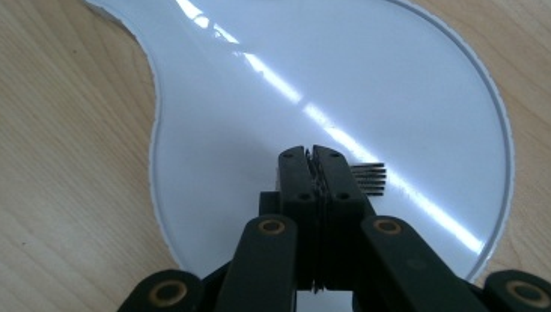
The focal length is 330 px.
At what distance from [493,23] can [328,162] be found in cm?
12.6

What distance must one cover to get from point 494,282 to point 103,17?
0.19 m

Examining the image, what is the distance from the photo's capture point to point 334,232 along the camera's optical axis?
0.08m

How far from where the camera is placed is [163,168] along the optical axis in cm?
15.8

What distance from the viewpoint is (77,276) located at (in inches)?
6.59

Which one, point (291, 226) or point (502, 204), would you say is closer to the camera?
point (291, 226)

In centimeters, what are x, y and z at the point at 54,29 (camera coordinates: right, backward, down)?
(-11.3, -16.8, -6.5)

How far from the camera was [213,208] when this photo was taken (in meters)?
0.16

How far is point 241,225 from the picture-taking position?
0.16 metres

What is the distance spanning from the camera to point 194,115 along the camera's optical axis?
0.520 ft

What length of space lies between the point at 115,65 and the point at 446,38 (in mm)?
168

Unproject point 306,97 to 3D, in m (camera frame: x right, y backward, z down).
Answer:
(0.015, -0.161, -0.029)

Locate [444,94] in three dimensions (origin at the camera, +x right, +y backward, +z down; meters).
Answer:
(0.084, -0.160, -0.031)

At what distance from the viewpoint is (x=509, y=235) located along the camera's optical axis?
0.528 ft

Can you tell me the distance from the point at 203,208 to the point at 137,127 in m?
0.05

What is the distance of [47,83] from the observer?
168mm

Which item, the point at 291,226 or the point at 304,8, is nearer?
the point at 291,226

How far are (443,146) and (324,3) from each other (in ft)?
0.30

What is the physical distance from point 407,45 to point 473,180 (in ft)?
0.24

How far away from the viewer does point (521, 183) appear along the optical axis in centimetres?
16.1
